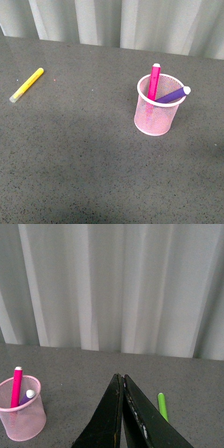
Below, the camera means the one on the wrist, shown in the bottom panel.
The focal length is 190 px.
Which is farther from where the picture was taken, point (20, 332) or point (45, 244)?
point (20, 332)

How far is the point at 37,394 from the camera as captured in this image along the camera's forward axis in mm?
320

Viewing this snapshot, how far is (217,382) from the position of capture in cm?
50.9

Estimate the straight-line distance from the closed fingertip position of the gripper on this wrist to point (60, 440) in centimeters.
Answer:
32.9

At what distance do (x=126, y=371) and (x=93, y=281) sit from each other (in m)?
0.28

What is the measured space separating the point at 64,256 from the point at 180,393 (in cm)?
49.5

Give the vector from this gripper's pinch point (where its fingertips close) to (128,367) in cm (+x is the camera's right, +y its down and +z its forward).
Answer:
(4.7, 7.3, 46.3)

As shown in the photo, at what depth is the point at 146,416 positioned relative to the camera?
0.07m

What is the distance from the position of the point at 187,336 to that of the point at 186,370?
10.4 centimetres

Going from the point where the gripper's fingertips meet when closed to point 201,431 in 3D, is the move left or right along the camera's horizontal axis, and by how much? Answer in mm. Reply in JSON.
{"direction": "right", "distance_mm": 177}

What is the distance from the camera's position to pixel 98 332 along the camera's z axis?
628 mm

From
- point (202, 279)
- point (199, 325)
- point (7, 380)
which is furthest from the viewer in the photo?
point (199, 325)

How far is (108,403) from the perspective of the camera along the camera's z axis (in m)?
0.07

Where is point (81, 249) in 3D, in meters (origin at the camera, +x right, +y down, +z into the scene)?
(-0.082, -0.232, 0.494)

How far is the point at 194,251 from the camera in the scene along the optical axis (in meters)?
0.48

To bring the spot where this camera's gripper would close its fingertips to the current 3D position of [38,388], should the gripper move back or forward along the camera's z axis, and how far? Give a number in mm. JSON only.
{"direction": "forward", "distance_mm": 235}

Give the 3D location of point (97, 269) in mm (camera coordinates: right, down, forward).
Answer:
(-41, -189, 529)

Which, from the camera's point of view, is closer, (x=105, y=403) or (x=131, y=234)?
(x=105, y=403)

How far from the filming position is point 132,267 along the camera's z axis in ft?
1.70

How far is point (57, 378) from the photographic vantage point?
1.683 ft

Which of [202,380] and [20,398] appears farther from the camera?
[202,380]

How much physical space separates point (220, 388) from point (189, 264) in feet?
1.08

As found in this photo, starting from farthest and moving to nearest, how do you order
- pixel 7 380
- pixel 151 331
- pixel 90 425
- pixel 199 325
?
pixel 151 331 → pixel 199 325 → pixel 7 380 → pixel 90 425

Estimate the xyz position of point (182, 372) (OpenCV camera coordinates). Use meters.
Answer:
(0.205, 0.105, 0.549)

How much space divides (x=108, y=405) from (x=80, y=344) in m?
0.60

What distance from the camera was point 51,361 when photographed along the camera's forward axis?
582 mm

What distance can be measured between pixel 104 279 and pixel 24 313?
12.61 inches
